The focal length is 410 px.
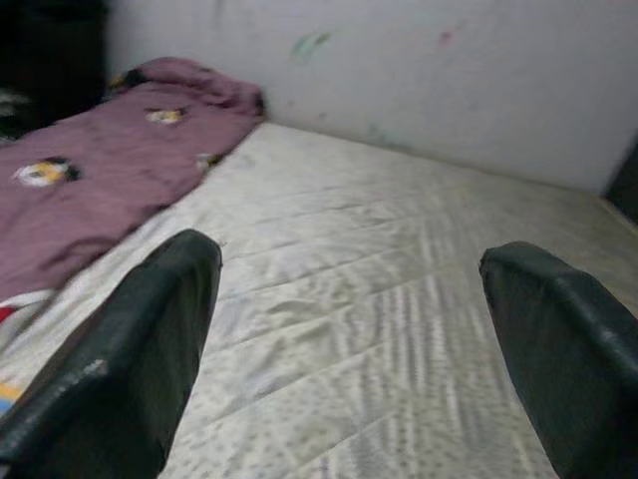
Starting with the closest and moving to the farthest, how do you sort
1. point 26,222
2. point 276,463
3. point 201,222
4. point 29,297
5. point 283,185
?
point 276,463
point 29,297
point 26,222
point 201,222
point 283,185

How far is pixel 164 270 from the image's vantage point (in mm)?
75

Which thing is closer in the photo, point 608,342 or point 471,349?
point 608,342

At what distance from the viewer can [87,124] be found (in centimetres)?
103.3

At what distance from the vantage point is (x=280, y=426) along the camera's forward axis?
1.535ft

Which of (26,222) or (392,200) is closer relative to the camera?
(26,222)

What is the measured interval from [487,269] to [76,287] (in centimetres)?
63.9

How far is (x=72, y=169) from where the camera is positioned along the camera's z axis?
0.851 metres

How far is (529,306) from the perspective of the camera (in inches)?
3.16

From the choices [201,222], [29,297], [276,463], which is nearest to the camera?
[276,463]

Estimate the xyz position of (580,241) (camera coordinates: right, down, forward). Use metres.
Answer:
(0.680, 0.016, 1.044)

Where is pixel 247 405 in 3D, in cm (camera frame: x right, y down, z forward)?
(-8.4, 20.3, 48.3)

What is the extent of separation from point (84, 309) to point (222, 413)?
10.14 inches

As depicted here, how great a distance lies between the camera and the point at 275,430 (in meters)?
0.462

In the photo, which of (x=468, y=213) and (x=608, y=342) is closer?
(x=608, y=342)

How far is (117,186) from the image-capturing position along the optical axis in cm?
81.8

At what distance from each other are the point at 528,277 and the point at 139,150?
1.027 meters

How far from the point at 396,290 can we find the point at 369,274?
58mm

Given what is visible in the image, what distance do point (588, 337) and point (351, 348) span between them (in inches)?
21.49

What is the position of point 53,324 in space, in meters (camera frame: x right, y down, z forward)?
(-0.350, 0.118, 0.534)

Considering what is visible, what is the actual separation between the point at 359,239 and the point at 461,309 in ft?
0.813

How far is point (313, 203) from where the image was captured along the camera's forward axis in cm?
95.6

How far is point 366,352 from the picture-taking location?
0.586 meters
